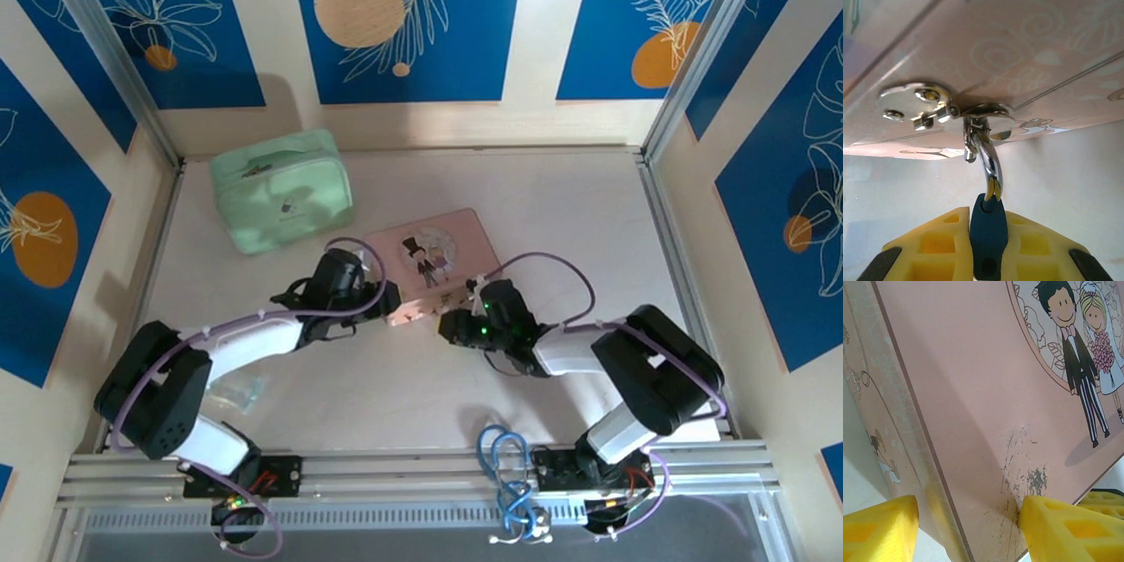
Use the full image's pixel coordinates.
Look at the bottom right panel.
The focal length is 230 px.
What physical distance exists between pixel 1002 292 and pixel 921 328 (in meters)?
0.044

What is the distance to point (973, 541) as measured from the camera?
0.259ft

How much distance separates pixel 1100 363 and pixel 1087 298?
3.8 cm

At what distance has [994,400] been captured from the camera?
0.089 metres

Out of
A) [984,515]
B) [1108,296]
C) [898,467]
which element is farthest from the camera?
[1108,296]

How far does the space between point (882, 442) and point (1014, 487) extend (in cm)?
6.7

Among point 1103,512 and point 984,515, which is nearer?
point 984,515

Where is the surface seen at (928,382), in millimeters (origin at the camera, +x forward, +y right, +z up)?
(73, -18, 13)

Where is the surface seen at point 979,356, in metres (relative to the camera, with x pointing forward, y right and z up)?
(0.087, -0.002, 0.025)

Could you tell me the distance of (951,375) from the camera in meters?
0.079

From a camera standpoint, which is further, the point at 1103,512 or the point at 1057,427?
the point at 1103,512

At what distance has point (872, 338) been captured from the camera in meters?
0.075

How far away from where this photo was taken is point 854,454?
5.06 inches

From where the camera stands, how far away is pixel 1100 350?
13.9 centimetres

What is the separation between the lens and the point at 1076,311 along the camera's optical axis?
12.8 cm

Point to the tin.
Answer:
(973, 386)

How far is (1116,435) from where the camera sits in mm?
143

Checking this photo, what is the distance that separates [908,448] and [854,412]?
0.071 metres
